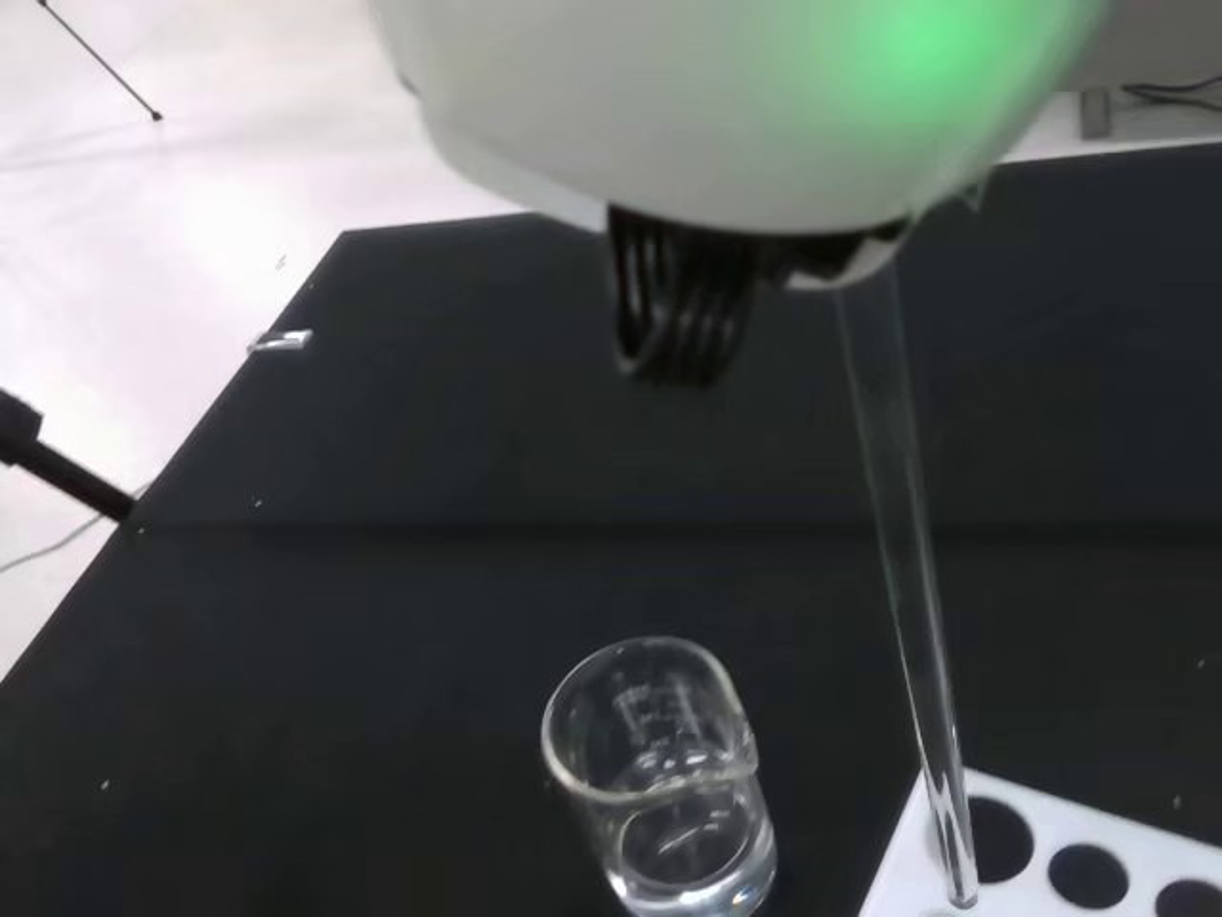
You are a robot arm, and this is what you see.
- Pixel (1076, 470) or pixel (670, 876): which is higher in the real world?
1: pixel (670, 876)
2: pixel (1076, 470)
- 1
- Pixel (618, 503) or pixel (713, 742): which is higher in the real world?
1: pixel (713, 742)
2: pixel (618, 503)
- 1
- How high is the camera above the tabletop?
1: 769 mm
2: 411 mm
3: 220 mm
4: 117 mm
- 2
